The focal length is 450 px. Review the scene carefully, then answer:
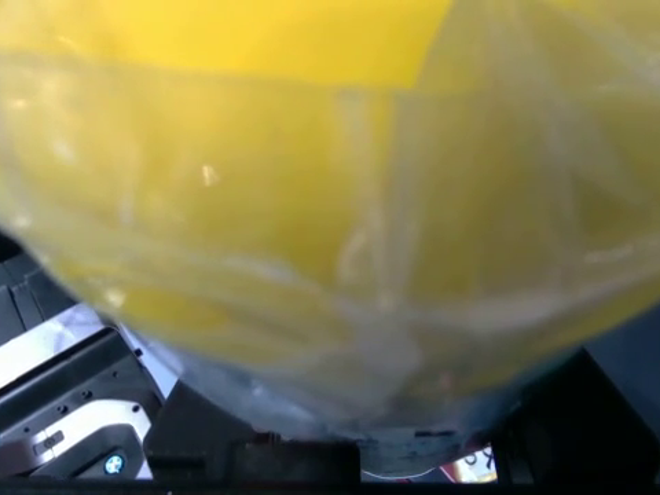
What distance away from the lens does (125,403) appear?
45.8 centimetres

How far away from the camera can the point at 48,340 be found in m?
0.483

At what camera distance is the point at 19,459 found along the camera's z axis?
424 mm

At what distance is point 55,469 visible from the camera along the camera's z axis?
425 mm

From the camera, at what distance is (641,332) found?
0.263m

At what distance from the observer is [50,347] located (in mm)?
478
